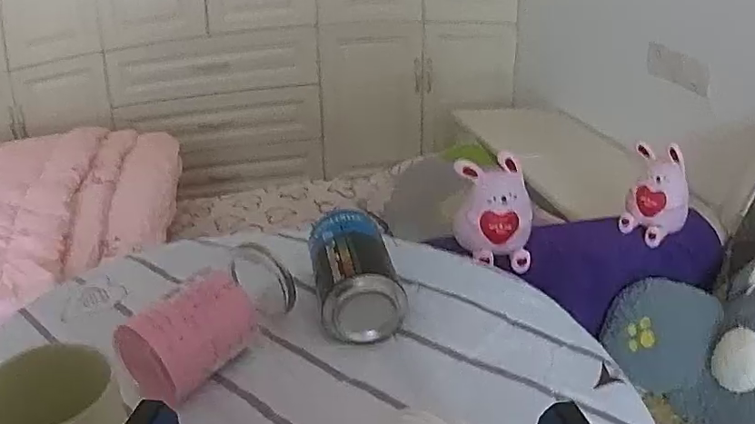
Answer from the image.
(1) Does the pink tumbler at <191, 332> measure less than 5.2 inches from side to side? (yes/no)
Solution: Yes
